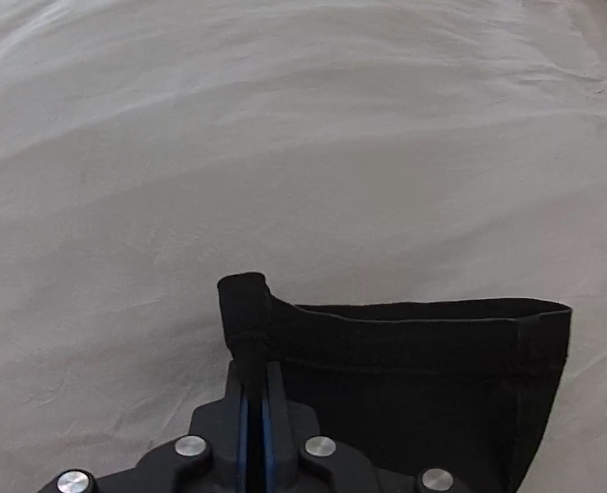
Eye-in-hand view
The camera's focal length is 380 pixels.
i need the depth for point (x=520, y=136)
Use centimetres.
20.5 cm.
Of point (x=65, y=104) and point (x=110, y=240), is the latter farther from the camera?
No.
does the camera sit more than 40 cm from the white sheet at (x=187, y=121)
No.
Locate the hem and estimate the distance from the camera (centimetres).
(x=246, y=314), 12.2 cm
